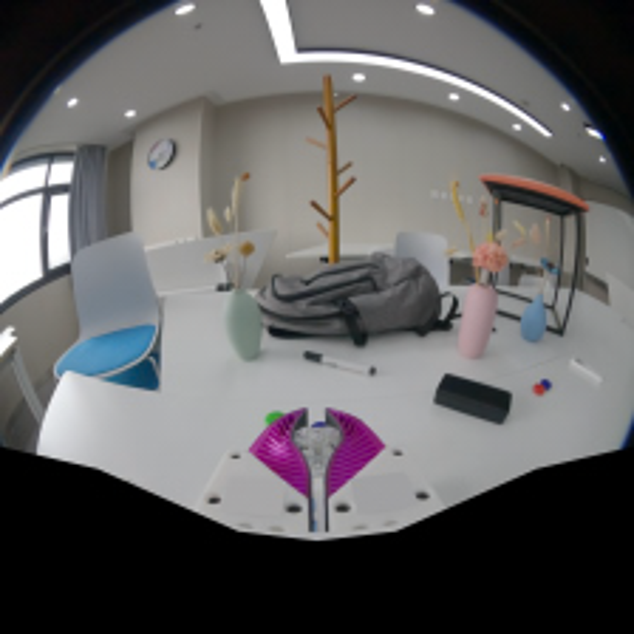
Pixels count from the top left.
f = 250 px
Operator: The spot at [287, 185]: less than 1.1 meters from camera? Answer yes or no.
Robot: No
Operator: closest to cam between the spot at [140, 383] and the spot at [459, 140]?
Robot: Looking at the spot at [140, 383] and the spot at [459, 140], the camera sits closer to the spot at [140, 383].
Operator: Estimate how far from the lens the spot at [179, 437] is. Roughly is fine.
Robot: In this image, the depth of the spot at [179, 437] is roughly 0.3 meters.
